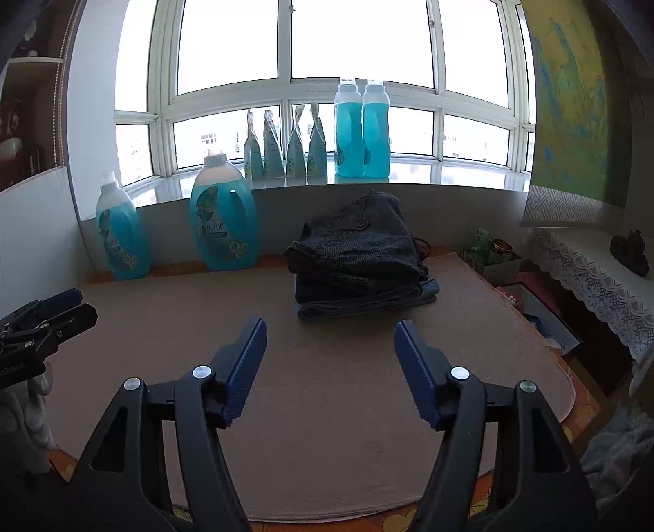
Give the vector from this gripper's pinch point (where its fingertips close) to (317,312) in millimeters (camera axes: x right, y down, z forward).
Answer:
(-19, 54, 293)

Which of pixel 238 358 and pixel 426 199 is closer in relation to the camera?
pixel 238 358

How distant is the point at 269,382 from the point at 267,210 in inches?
16.65

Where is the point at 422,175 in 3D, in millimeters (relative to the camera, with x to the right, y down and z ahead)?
(311, -271, 754)

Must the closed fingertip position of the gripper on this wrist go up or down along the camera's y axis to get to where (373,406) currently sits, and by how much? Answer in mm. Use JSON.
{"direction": "down", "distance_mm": 148}

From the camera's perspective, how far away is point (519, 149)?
4.264 feet

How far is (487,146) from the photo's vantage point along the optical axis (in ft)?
4.420

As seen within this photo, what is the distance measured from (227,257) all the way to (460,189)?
0.664 m

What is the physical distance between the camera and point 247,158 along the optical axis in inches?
26.92

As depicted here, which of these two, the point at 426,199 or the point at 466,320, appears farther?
the point at 426,199

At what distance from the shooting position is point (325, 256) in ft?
1.325

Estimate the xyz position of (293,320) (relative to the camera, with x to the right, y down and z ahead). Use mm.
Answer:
(-59, 107, 426)

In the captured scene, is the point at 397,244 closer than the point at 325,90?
Yes

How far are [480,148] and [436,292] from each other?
56.95 inches

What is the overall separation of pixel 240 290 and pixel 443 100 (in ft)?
4.839

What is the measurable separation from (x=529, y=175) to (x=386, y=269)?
172.7 cm

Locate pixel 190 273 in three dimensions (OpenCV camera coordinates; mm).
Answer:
(-356, 38, 585)

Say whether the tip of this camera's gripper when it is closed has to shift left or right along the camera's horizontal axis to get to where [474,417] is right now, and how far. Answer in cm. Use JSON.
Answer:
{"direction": "right", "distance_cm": 4.2}

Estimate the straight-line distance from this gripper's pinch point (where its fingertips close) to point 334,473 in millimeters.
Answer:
200

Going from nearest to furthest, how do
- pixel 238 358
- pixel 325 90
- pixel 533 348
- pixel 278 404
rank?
pixel 238 358
pixel 278 404
pixel 533 348
pixel 325 90

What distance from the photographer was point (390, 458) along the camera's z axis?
0.678 feet

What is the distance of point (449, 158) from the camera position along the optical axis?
1.355 meters

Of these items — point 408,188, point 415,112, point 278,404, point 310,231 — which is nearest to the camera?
point 278,404

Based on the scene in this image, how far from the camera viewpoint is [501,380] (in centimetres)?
27.7

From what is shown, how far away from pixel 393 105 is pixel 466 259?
3.291ft

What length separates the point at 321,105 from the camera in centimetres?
115.7

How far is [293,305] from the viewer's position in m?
0.467
